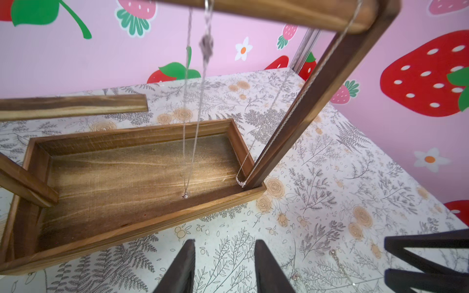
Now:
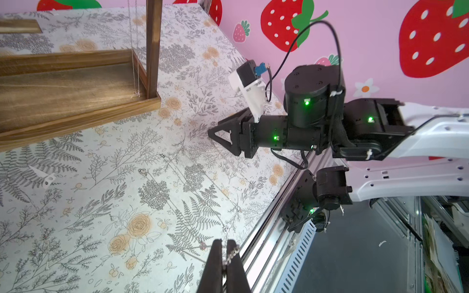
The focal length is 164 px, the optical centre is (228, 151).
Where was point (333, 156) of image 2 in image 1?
out of view
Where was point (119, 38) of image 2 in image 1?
[214, 105]
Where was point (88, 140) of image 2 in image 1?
[163, 248]
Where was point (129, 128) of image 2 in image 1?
[218, 229]
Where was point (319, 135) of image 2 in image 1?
out of view
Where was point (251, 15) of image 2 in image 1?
[365, 74]
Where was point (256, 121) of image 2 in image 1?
moved
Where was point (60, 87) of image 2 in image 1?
[148, 164]
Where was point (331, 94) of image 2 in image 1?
moved
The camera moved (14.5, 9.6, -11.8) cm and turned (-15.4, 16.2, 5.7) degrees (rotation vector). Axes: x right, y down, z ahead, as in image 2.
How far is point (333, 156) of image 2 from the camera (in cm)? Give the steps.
In image 1: out of view, so can't triangulate
Depth by eye ≈ 25.7 cm
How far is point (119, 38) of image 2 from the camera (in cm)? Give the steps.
In image 1: (214, 105)
Lens distortion: small, but non-square pixels can throw off triangulation
Depth by eye ≈ 45.4 cm
